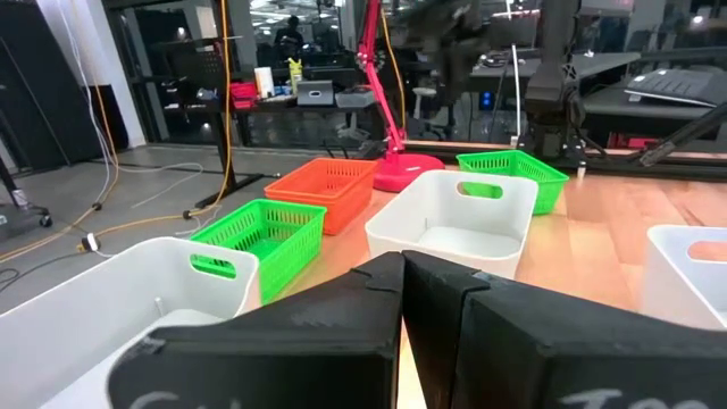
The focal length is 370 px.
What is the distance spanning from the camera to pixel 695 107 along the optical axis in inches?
30.40

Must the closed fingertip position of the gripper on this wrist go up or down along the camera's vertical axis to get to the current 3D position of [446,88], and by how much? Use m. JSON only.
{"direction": "up", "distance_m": 0.176}

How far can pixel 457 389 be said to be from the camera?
61 millimetres

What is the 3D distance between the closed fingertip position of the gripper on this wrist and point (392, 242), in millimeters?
218

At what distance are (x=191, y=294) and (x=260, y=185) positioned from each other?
2696 mm

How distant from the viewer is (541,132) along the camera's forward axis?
2.216 ft

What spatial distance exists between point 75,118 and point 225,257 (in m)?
4.347

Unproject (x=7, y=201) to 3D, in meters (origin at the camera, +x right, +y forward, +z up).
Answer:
(-2.559, 2.594, 0.040)

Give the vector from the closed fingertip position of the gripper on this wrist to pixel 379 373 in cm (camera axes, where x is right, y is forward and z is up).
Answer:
(-0.9, -7.5, 0.3)

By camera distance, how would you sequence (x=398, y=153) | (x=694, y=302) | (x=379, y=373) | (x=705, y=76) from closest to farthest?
(x=379, y=373), (x=694, y=302), (x=398, y=153), (x=705, y=76)

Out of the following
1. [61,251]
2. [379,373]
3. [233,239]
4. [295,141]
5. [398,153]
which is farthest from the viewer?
[295,141]

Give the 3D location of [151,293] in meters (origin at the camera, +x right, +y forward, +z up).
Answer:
(-0.207, 0.351, -0.083)

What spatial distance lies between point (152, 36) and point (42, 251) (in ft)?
7.622

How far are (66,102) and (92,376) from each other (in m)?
4.339

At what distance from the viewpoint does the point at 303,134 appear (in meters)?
3.510

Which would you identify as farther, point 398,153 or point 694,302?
point 398,153

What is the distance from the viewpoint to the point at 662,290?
0.922 ft

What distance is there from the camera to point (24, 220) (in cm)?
234.8

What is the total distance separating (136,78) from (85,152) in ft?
2.958

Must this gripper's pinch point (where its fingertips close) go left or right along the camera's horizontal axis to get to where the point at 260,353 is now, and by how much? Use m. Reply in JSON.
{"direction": "left", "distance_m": 0.020}

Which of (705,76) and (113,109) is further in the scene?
(113,109)

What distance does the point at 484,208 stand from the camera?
476 millimetres

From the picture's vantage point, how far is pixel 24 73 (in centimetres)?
328.2

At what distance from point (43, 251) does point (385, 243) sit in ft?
8.710

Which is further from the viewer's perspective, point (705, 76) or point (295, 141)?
point (295, 141)

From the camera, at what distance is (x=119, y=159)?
147.33 inches

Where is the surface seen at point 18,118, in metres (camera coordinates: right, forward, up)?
(-3.131, 3.276, 0.797)
